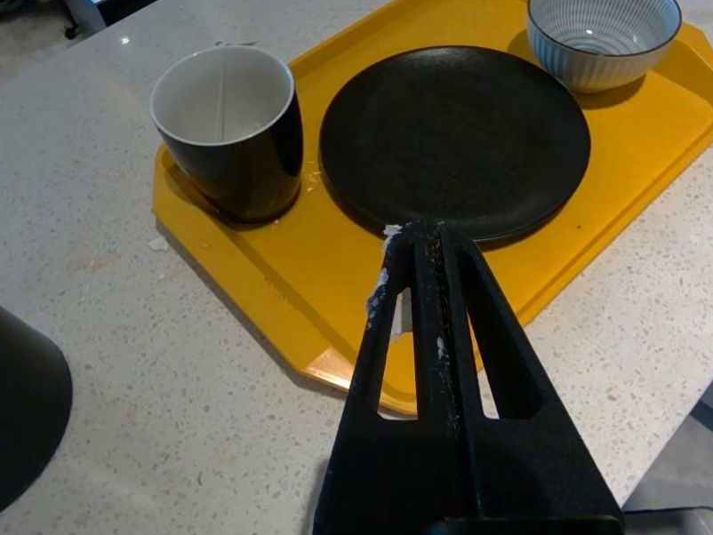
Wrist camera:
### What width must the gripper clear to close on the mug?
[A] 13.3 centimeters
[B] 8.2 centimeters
B

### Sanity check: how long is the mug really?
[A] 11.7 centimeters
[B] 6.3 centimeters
A

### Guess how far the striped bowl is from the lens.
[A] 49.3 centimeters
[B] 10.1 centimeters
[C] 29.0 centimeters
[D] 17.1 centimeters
A

